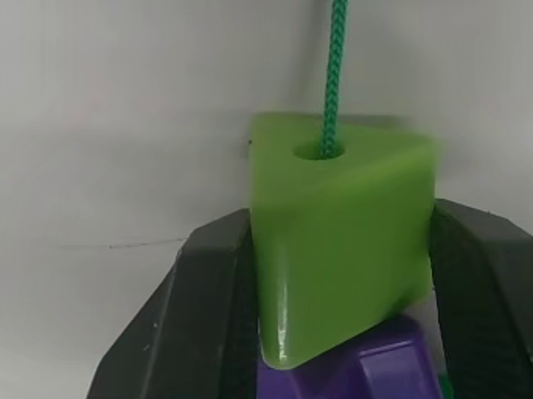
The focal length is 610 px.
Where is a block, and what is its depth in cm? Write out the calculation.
Position in the image: (339, 224)
Edge pixels: (342, 126), (342, 342)
Size in the image = 342 - 126 = 216 px
Real size ≈ 3.3 cm
Depth = focal length * real size / size in the image = 610 * 3.3 / 216 = 9.3 cm
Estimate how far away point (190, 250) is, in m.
0.079
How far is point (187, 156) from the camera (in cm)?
11.2
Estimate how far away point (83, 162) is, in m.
0.116
